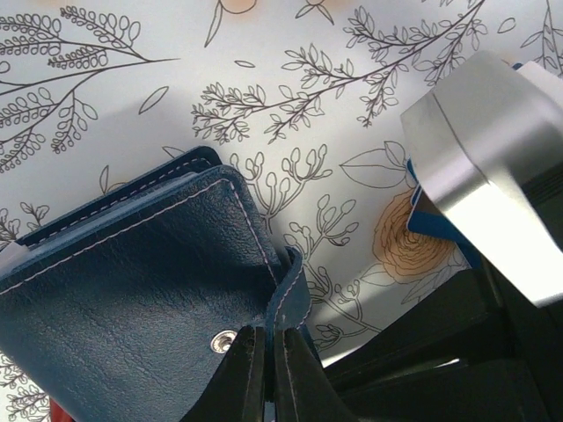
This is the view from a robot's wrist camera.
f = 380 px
Give the range difference of the spot at x=329, y=280 relative to the spot at x=232, y=229. Measure in meters. Format: JSON
Answer:
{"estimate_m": 0.045}
What's the camera depth reading for the spot at x=256, y=127? Measure in meters. Format: JSON
Answer:
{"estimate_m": 0.117}
Tell me how far it is between the spot at x=326, y=372 and the spot at x=424, y=349. Measure in meters. Format: JSON
Answer:
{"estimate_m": 0.036}
